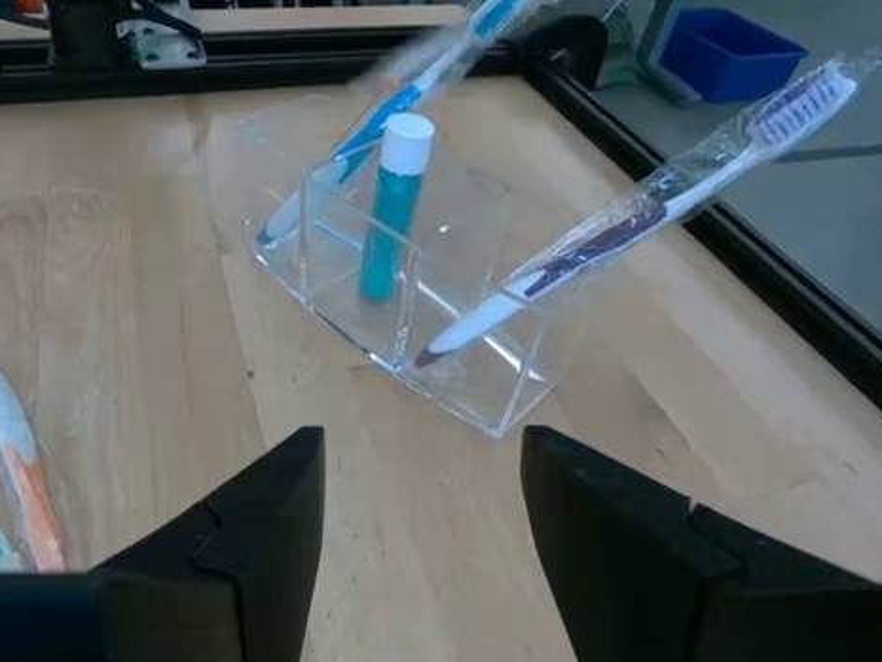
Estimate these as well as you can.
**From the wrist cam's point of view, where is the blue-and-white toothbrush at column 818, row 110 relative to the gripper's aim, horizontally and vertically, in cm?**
right 10.7 centimeters, up 5.7 centimeters

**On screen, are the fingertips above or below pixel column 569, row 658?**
above

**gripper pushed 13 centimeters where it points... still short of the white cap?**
yes

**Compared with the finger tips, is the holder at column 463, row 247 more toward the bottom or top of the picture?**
top

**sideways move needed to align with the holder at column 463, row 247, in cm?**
right 4.9 centimeters

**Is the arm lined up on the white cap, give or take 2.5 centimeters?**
no

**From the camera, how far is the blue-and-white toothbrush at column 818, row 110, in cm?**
15.8 centimeters

